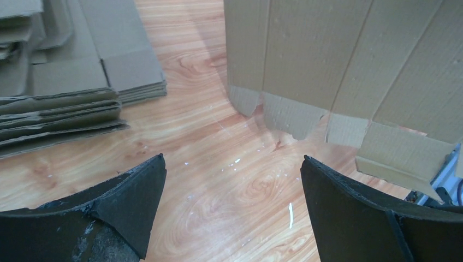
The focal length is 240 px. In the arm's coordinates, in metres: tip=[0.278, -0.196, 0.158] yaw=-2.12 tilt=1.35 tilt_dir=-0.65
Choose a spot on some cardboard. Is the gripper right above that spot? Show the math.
Cardboard: pixel (363, 63)
Where the gripper would land: (181, 197)
Gap right in the picture ≈ 0.134 m
Gap up in the picture ≈ 0.117 m
Picture right, in the arm's axes = (cos(yaw), sin(yaw)) = (cos(-2.12), sin(-2.12)) = (-0.522, -0.853)
Picture up, in the arm's axes = (-sin(yaw), cos(yaw)) = (0.853, -0.522)
Move = gap right · picture right + gap up · picture up = 0.134 · (-0.522, -0.853) + 0.117 · (0.853, -0.522) = (0.030, -0.175) m
Goal = tip + move = (0.278, -0.196) + (0.030, -0.175) = (0.308, -0.371) m
Length of the move = √(0.030² + (-0.175)²) = 0.178 m
Lined up (within 0.02 m)? 0.178 ≥ 0.02, so no
